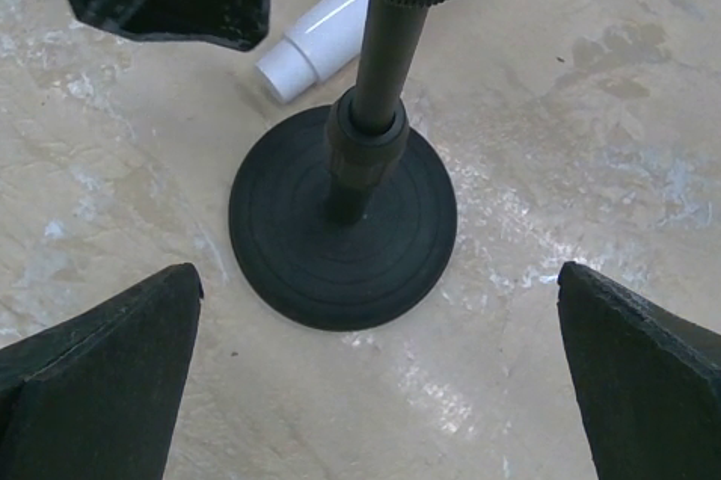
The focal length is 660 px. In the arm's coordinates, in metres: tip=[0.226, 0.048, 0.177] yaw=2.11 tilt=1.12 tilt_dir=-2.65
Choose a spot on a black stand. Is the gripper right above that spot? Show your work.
Black stand: at (373, 231)
Going straight down, the gripper lands at: (342, 360)
Offset right in the picture ≈ 0.012 m
Offset up in the picture ≈ 0.059 m
Picture right, in the arm's axes = (cos(yaw), sin(yaw)) = (cos(2.11), sin(2.11)) = (-0.513, 0.858)
Picture up, in the arm's axes = (-sin(yaw), cos(yaw)) = (-0.858, -0.513)
Move = offset right · picture right + offset up · picture up = 0.012 · (-0.513, 0.858) + 0.059 · (-0.858, -0.513) = (-0.057, -0.020) m
New position = tip + move = (0.226, 0.048) + (-0.057, -0.020) = (0.169, 0.028) m
Length of the move = √((-0.057)² + (-0.020)²) = 0.060 m
Lined up (within 0.02 m)? 0.060 ≥ 0.02, so no
